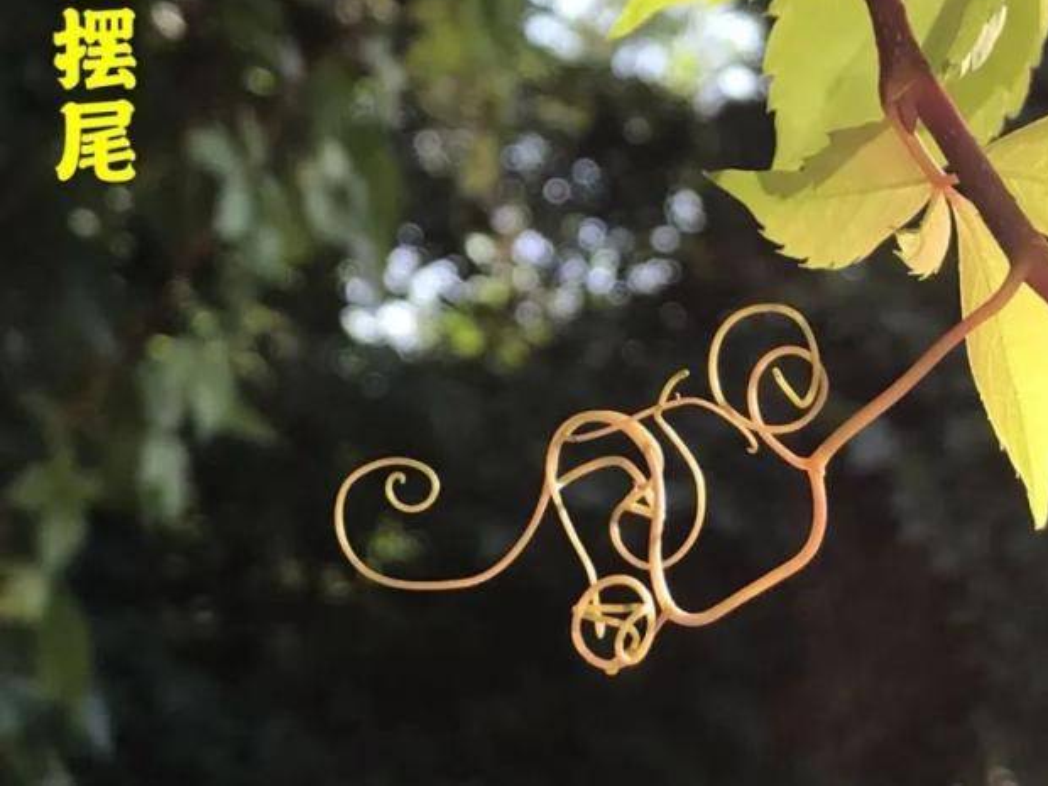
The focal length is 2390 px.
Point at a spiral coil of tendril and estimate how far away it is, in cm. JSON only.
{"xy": [648, 440], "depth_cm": 26.9}
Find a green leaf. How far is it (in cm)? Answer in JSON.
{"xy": [1031, 364], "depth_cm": 26.8}
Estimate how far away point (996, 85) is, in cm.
28.7
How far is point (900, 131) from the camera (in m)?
0.260
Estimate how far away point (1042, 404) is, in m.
0.271
